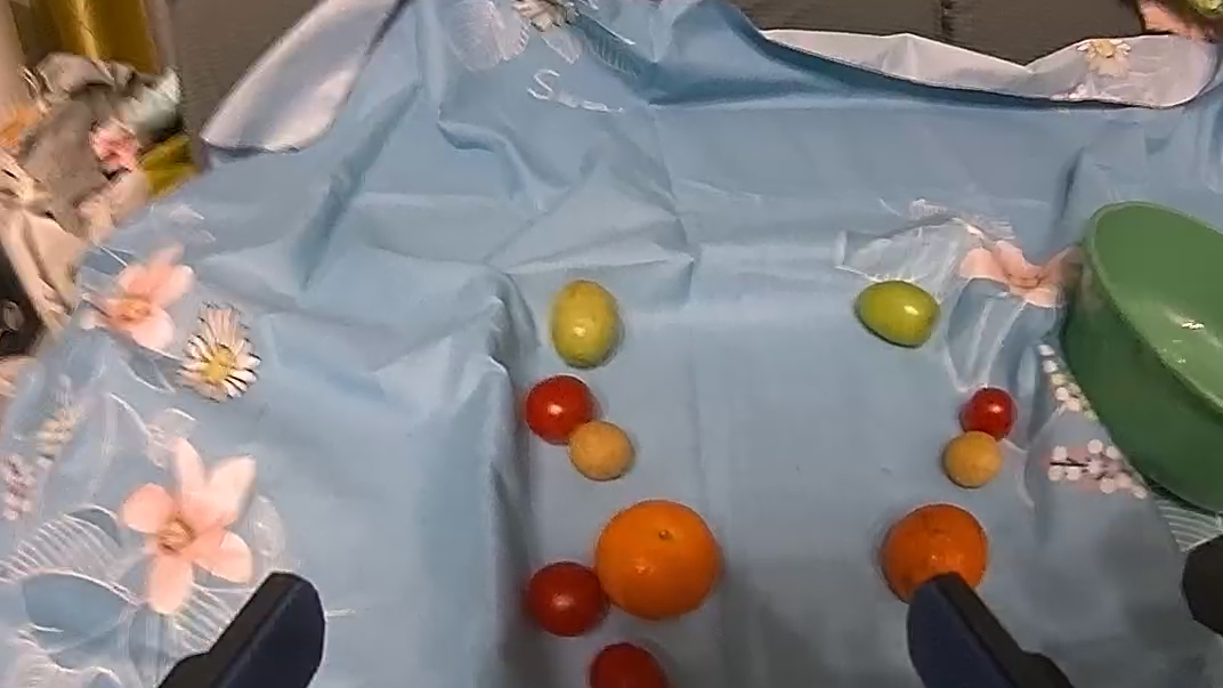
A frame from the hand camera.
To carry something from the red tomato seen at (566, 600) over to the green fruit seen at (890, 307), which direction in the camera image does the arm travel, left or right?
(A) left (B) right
(B)
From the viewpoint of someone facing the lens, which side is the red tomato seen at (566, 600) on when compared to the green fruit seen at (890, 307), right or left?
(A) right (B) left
(A)
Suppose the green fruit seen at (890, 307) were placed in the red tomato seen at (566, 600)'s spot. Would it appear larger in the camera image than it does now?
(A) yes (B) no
(A)
